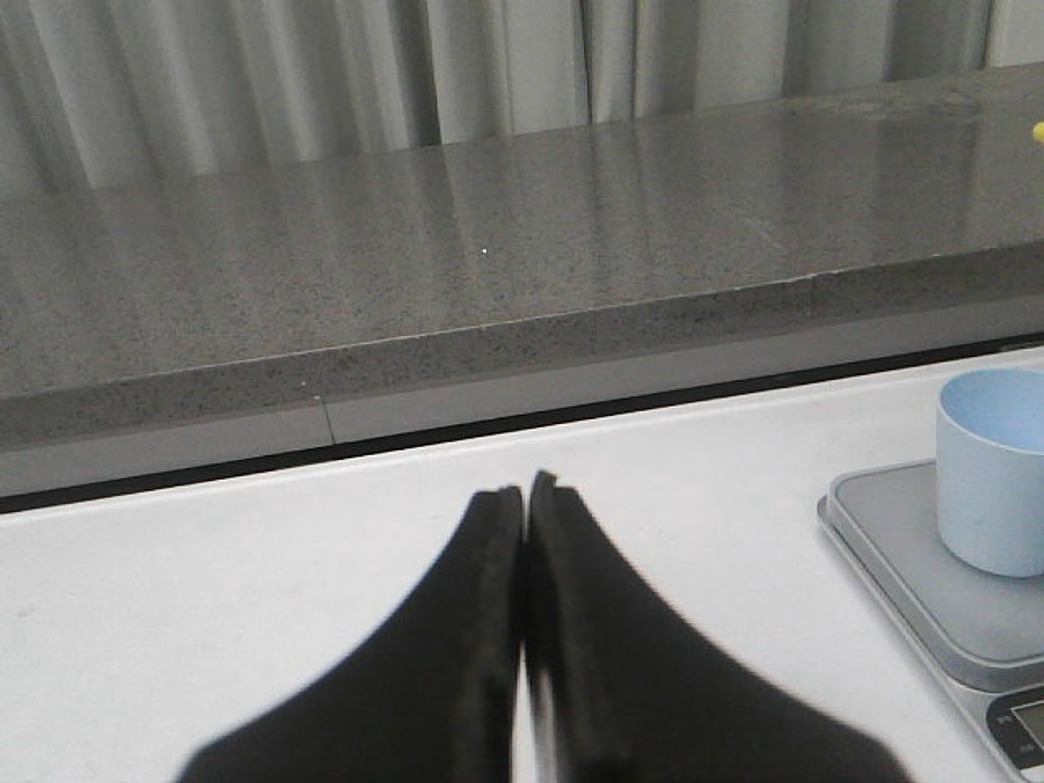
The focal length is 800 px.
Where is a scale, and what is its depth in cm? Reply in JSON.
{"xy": [973, 623], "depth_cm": 37.6}
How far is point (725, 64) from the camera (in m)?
1.177
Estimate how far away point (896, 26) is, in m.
1.176
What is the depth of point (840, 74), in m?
1.211
